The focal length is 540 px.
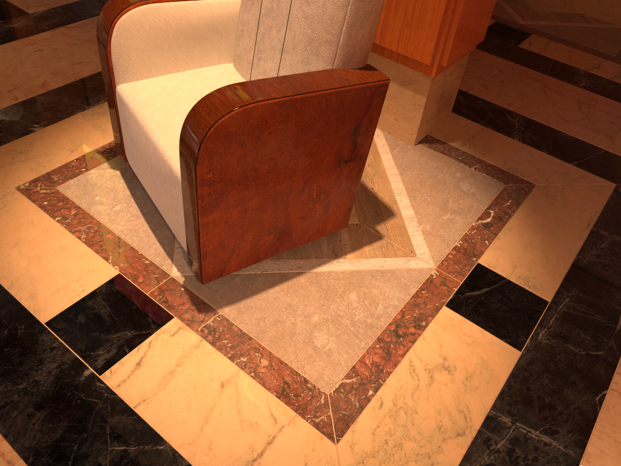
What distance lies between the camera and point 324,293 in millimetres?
1600

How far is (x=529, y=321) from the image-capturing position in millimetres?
1593

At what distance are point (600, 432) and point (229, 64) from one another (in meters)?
1.55

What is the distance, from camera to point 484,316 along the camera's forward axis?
1.59 metres

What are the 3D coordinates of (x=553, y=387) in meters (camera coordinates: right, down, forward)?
(0.65, 0.47, 1.44)

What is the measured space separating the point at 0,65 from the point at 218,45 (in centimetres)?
123

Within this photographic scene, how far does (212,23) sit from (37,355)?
1098mm

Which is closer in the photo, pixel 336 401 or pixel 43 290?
pixel 336 401

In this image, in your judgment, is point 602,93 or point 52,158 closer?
point 52,158

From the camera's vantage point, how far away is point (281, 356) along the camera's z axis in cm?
143

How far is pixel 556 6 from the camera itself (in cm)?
363

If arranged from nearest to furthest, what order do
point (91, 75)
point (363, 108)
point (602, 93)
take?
point (363, 108)
point (91, 75)
point (602, 93)

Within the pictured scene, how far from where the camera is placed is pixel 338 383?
138 cm

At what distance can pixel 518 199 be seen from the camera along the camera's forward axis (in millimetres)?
2027

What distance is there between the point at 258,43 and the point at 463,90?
1336 mm

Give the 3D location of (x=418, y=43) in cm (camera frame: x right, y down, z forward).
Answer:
(39, -61, 194)

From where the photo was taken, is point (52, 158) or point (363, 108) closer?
point (363, 108)

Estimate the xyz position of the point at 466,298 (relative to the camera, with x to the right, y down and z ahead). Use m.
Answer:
(0.48, 0.26, 1.64)

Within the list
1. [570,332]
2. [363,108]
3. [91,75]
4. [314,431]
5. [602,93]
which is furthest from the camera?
[602,93]

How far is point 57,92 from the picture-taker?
2.27 metres

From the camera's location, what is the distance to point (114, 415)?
127 cm

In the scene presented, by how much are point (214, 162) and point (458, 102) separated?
162 centimetres

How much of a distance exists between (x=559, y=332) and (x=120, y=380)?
123cm
